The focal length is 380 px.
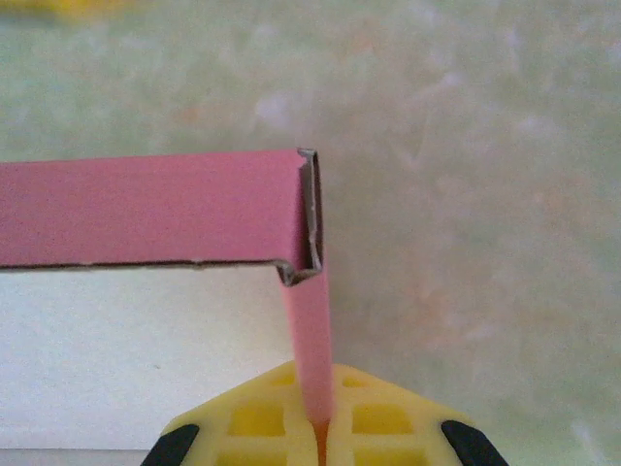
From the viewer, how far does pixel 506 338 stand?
147mm

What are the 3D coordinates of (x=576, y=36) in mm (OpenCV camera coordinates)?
(122, -91, 174)

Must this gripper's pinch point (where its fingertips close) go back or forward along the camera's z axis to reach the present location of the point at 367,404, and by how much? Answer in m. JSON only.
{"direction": "back", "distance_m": 0.022}

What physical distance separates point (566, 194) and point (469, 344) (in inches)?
2.97

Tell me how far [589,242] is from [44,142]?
26.0 centimetres

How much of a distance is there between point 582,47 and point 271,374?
19.8cm

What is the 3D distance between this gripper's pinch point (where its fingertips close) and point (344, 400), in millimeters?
23

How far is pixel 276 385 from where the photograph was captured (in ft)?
0.254

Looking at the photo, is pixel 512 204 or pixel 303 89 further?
pixel 303 89

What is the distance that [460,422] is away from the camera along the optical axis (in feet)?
0.206

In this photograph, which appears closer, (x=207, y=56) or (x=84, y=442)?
(x=84, y=442)

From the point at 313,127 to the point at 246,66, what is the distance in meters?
0.050

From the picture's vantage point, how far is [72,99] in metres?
0.198

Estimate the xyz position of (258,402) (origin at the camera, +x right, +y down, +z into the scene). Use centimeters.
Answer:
(-1.0, 3.2, 7.2)

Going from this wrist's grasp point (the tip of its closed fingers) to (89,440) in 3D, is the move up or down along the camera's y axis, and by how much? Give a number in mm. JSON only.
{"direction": "down", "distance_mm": 42}

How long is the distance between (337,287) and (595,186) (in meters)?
0.116

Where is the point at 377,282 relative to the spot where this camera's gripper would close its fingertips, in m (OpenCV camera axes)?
(0.025, -0.016, 0.065)

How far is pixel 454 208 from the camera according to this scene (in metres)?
0.162

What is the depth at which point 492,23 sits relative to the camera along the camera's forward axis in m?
0.180

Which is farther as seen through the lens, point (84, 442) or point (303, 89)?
point (303, 89)

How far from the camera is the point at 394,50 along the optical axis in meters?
0.183

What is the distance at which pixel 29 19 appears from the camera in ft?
0.704

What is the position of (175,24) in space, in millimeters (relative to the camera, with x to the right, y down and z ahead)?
(-75, -113, 202)

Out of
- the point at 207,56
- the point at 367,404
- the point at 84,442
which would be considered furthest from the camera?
the point at 207,56

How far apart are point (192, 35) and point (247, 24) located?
3.0 centimetres

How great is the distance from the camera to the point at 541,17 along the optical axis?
0.583ft

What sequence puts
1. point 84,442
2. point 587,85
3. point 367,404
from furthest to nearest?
point 587,85
point 84,442
point 367,404
